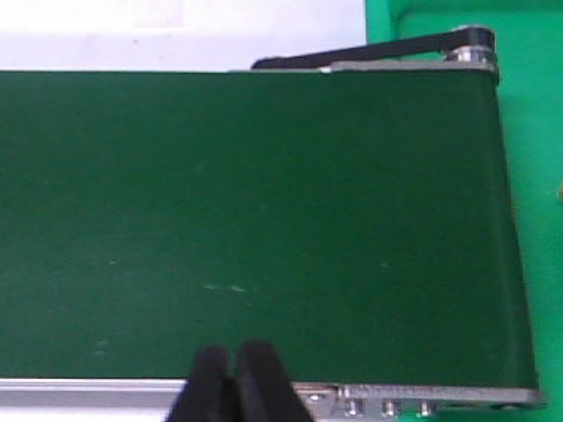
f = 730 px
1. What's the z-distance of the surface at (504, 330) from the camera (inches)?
I'd say 12.0 inches.
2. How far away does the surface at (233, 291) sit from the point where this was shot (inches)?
Depth: 12.1 inches.
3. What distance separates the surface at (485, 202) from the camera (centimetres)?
About 32.8 centimetres.
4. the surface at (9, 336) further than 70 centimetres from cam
No
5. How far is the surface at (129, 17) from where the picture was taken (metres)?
0.448 metres from the camera.
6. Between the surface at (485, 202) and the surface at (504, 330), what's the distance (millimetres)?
roughly 57 millimetres
